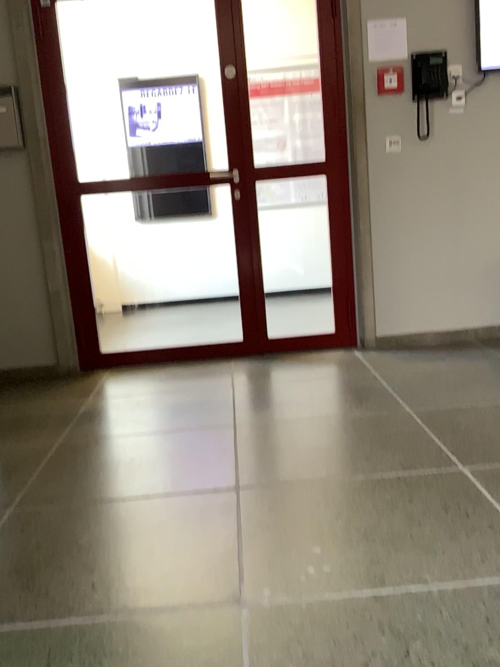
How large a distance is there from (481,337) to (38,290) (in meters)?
2.55

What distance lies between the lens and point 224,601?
1.65 meters

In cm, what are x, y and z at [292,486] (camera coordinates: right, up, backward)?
(13, -48, -227)

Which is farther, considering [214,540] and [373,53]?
[373,53]

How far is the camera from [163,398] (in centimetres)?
347

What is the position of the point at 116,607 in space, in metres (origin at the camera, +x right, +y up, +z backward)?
(-0.31, -0.63, -1.66)

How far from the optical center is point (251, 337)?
4.26 meters

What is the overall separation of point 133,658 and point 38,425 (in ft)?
6.17

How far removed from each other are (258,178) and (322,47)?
0.79 metres

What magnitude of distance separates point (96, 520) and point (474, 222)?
116 inches

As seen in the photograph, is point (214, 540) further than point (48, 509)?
No

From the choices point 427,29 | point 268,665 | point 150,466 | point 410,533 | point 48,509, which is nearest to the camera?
point 268,665

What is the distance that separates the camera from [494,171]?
13.6ft

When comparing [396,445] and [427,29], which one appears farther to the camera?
[427,29]

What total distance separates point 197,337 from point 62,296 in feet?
2.72

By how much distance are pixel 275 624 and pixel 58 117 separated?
3364mm

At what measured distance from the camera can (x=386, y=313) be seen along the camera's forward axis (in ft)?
14.0

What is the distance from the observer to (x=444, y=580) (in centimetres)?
165

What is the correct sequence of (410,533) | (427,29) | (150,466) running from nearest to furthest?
(410,533) < (150,466) < (427,29)

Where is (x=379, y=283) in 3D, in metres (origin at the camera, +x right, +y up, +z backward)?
(0.76, 0.29, -4.24)

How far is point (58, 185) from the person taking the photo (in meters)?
4.14

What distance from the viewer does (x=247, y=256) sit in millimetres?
4199

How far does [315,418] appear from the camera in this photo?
294cm
